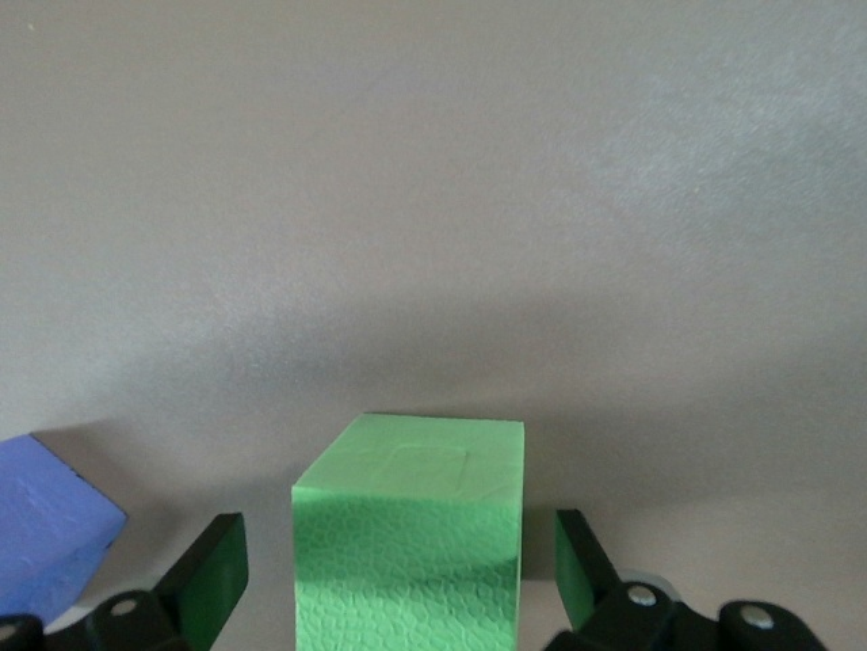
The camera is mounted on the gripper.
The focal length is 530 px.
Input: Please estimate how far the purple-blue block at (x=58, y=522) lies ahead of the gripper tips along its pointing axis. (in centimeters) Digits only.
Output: 3.8
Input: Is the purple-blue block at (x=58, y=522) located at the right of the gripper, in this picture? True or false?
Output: false
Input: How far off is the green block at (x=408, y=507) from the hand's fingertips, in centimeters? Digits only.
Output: 3.5
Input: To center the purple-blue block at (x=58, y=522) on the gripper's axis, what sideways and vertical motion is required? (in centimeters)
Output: left 13.7; down 2.1
